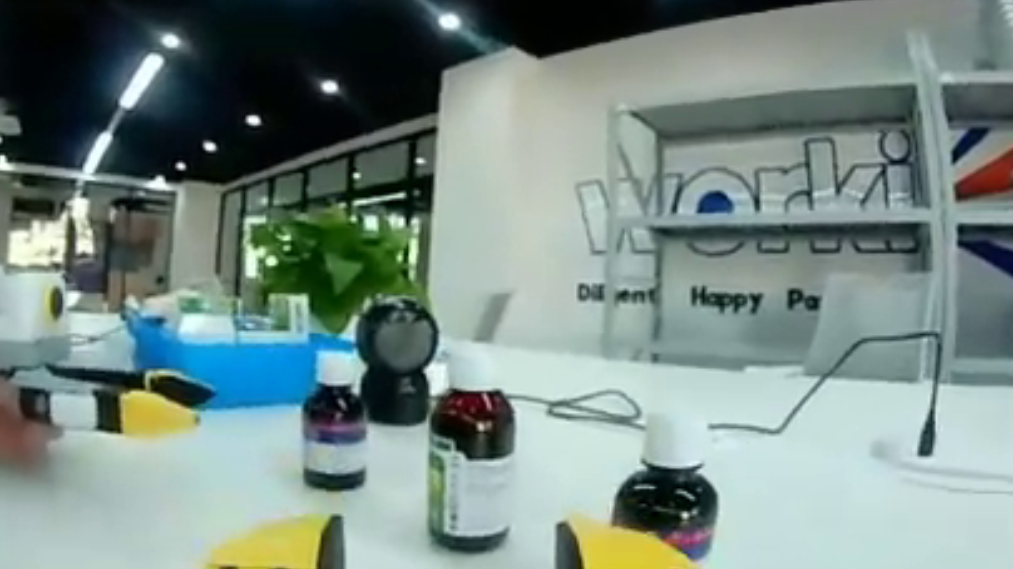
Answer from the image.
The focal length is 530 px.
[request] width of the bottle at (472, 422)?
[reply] I'd estimate 4.4 centimeters.
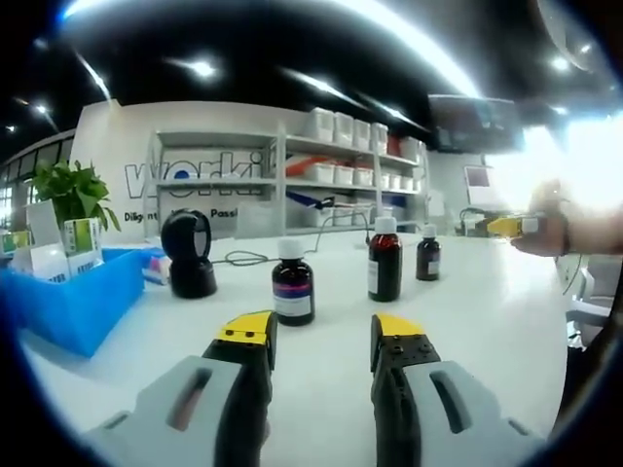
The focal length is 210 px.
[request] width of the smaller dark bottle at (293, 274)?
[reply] I'd estimate 4.2 centimeters.
